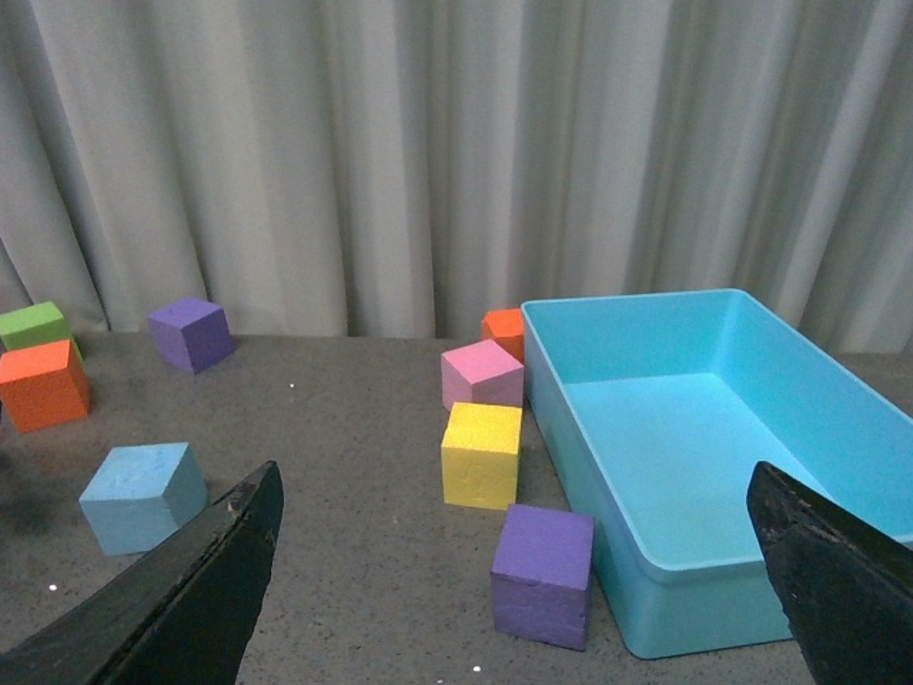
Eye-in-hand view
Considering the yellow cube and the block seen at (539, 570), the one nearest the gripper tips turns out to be the block.
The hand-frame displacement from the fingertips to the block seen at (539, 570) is 0.041 m to the right, 0.217 m down and 0.154 m forward.
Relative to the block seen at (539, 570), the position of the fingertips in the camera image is higher.
